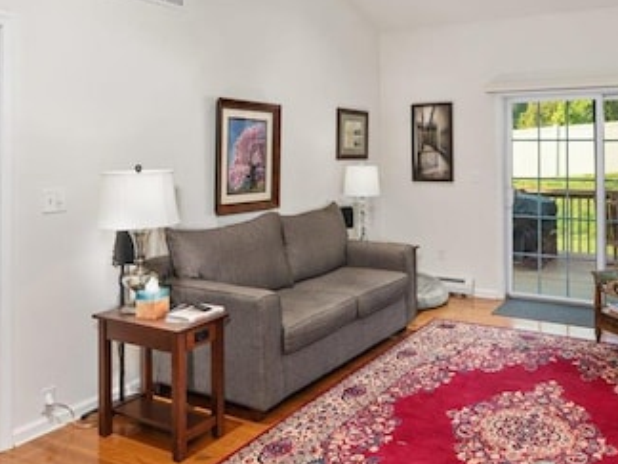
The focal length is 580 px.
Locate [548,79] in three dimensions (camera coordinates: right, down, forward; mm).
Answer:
(2168, -1377, 4864)

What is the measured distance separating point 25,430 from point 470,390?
91.7 inches

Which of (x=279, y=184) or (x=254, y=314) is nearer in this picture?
(x=254, y=314)

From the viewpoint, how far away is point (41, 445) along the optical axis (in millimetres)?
3090

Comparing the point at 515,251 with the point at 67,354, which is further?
the point at 515,251

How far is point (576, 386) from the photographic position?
10.9ft

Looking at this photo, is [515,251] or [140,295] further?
[515,251]

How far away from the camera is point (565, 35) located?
15.8 ft

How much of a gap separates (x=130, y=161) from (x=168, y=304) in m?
0.95

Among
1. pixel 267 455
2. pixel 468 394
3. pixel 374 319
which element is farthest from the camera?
pixel 374 319

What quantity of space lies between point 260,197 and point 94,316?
1640 mm

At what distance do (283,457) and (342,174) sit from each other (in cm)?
315

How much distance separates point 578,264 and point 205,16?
12.6ft

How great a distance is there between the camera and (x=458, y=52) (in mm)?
5398

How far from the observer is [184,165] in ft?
12.7

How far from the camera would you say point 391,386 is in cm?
351

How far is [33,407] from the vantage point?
319 cm

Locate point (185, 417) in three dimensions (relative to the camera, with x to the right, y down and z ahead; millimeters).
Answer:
(-547, 847, 2863)

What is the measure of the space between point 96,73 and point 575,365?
3.40m

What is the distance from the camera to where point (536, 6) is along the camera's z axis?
4.80 m

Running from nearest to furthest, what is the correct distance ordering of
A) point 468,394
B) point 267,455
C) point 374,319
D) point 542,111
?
1. point 267,455
2. point 468,394
3. point 374,319
4. point 542,111

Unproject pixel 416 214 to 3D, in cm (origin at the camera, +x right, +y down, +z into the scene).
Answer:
(114, -18, 587)

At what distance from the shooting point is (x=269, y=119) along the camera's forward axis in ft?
14.8
